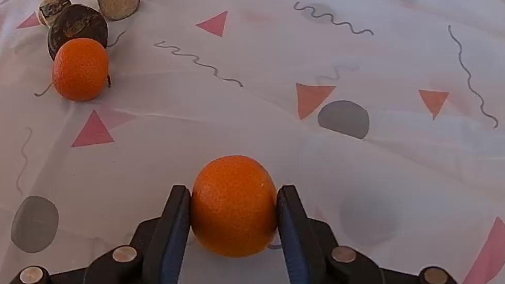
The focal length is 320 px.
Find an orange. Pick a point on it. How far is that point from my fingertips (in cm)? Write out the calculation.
Where the fingertips would meet: pixel (235, 197), depth ≈ 12.9 cm
Orange: pixel (235, 207), depth ≈ 10.6 cm
Ahead = object depth - fingertip depth = 10.6 - 12.9 = -2.3 cm
Right of the fingertips ≈ 0.0 cm
Down from the fingertips ≈ -0.3 cm
Distance = sqrt(ahead^2 + right^2 + down^2) = sqrt((-2.3)^2 + 0.0^2 + (-0.3)^2) = 2.3 cm
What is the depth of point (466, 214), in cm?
12.3
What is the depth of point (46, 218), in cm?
13.4
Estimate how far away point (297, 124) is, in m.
0.170
